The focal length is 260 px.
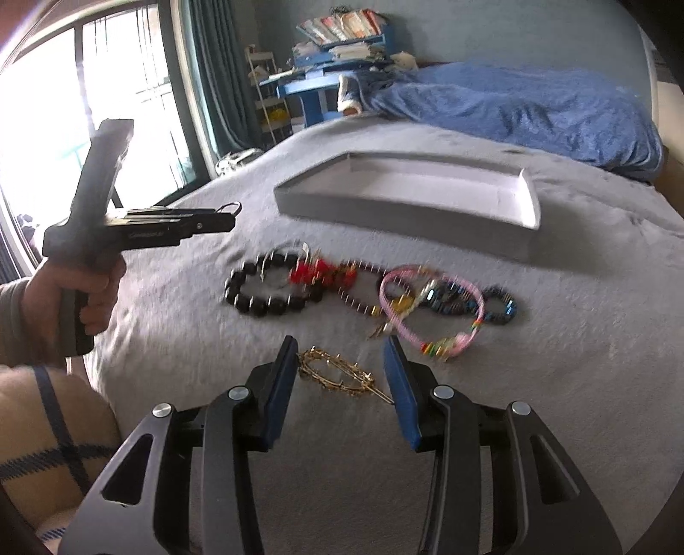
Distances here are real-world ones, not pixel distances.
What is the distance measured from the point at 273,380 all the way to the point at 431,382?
0.176 ft

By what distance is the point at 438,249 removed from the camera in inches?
8.77

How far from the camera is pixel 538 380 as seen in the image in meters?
0.11

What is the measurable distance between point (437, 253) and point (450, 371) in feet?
0.39

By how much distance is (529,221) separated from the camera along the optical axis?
21.6cm

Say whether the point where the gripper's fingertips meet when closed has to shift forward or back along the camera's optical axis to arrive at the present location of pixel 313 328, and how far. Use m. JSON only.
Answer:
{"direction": "forward", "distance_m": 0.044}

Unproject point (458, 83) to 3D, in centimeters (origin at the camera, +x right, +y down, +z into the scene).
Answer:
(53.5, -88.2, 84.0)

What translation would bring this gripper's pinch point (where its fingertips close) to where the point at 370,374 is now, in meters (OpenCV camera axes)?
(0.016, 0.016, 0.010)

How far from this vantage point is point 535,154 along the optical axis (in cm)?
50.9

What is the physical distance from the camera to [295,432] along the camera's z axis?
0.381 ft

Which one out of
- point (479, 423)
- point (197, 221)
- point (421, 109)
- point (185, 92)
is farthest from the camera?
point (185, 92)

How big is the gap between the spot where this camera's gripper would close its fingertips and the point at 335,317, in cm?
5.0

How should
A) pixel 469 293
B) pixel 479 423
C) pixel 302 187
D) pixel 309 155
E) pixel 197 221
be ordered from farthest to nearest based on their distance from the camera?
1. pixel 309 155
2. pixel 302 187
3. pixel 197 221
4. pixel 469 293
5. pixel 479 423

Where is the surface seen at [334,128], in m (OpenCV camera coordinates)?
(-0.014, -0.491, 0.750)

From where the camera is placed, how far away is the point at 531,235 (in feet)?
0.56

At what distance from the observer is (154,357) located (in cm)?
16.4

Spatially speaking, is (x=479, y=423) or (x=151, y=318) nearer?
(x=479, y=423)

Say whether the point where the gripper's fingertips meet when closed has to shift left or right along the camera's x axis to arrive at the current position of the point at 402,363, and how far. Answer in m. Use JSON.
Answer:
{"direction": "right", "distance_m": 0.022}

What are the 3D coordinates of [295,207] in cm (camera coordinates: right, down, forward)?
(-5.2, -8.7, 30.0)

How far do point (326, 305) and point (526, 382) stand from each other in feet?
0.47

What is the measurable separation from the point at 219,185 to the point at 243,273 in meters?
0.36

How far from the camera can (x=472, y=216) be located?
193mm

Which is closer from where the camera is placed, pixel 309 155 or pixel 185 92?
pixel 309 155

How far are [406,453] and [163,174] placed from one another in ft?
7.55

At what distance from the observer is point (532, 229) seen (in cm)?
16.8

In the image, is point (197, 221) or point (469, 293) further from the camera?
point (197, 221)

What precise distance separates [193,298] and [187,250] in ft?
0.38
